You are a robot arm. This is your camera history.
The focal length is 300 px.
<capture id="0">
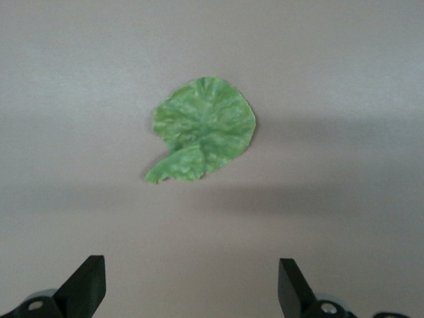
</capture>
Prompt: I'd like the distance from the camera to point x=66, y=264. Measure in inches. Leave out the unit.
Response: 15

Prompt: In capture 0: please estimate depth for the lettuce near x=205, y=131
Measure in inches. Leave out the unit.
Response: 14

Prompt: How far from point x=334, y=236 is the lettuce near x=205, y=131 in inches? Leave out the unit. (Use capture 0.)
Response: 8

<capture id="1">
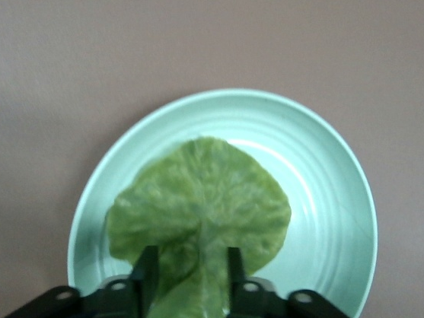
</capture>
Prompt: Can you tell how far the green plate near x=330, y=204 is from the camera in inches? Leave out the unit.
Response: 8

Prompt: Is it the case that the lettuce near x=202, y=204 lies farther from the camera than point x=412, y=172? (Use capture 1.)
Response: no

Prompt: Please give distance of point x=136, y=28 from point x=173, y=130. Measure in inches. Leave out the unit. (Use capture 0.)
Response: 5

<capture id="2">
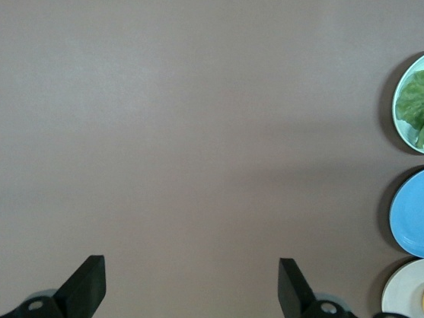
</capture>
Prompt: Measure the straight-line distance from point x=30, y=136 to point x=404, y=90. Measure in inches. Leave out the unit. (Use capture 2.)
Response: 28

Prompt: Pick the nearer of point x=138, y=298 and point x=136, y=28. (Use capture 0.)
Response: point x=136, y=28

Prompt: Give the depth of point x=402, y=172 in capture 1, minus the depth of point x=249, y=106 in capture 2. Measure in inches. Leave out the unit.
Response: -12

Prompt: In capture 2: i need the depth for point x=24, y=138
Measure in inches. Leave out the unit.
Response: 22

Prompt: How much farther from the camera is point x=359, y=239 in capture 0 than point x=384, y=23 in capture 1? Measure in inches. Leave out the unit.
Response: 6

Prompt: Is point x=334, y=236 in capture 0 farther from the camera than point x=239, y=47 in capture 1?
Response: yes

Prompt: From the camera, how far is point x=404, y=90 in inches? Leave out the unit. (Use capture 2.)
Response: 22

